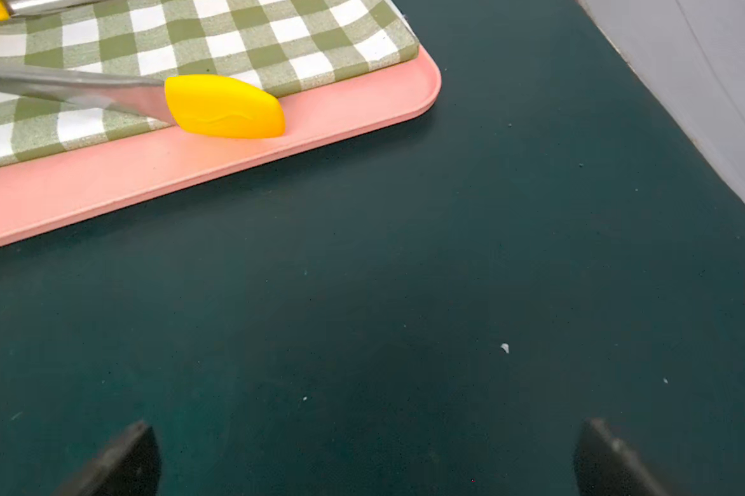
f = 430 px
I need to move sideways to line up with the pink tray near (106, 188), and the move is 0.146 m left.
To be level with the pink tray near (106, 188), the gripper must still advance 0.162 m.
